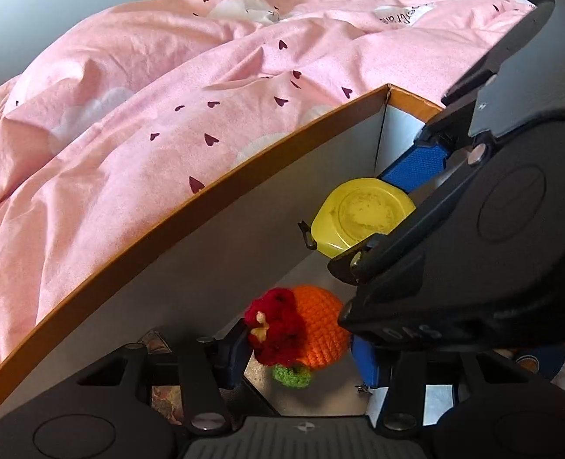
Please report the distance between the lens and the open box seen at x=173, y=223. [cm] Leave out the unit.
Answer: 12.2
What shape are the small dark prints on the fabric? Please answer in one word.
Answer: Hearts
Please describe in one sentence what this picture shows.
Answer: A black gripper holds a small orange, red and green crocheted toy over an open box containing a yellow object and other items, beside pink patterned fabric.
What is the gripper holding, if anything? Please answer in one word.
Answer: Toy
